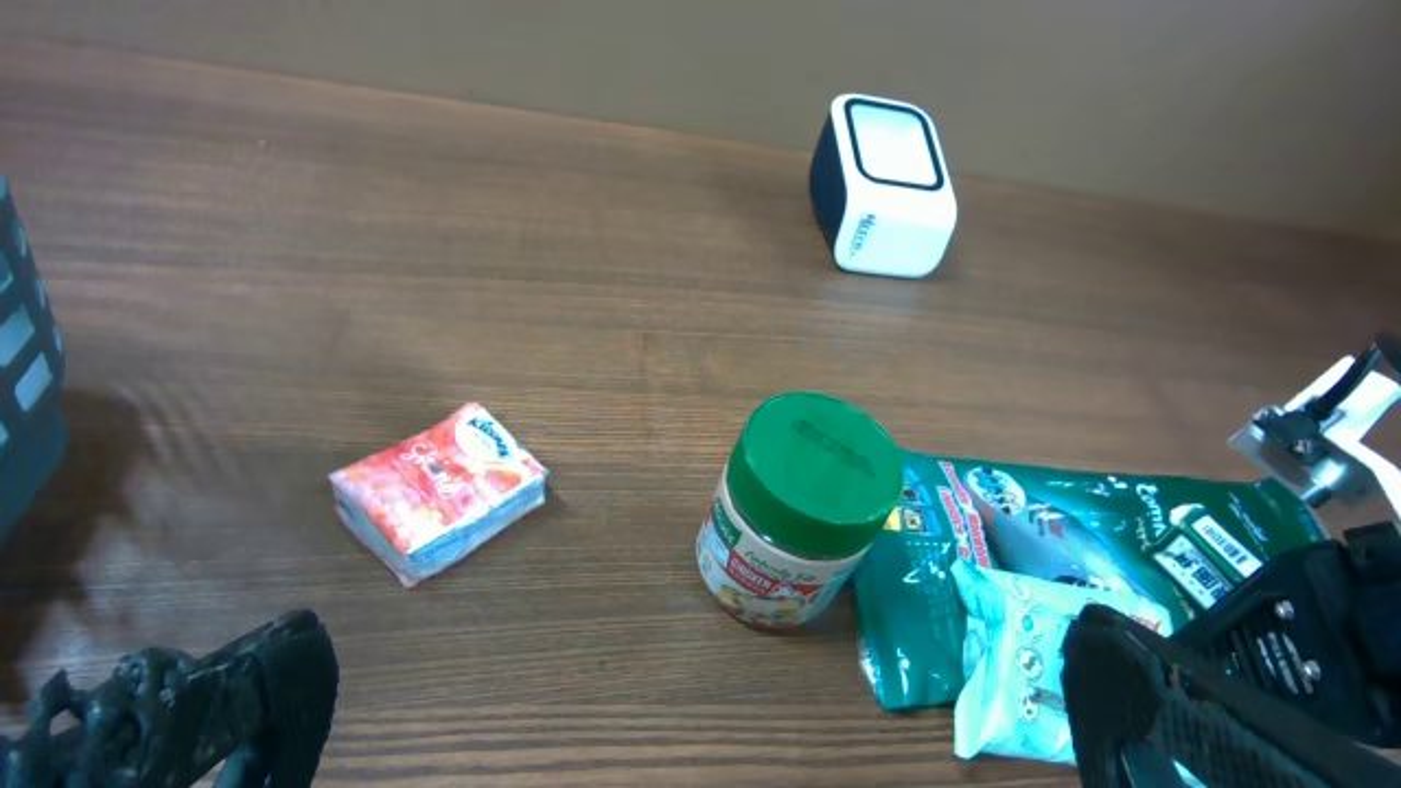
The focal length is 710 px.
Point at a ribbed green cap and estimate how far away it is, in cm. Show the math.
Pixel: (815, 473)
Edges: (743, 433), (885, 516)
Span in pixels = sqrt((885 - 743)^2 + (516 - 433)^2) = 164 px
True span ≈ 6.0 cm
Distance from the camera = focal length * true span / span in pixels = 710 * 6.0 / 164 = 26.0 cm
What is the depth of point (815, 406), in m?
0.29
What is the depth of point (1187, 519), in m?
0.40
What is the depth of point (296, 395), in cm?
34.2
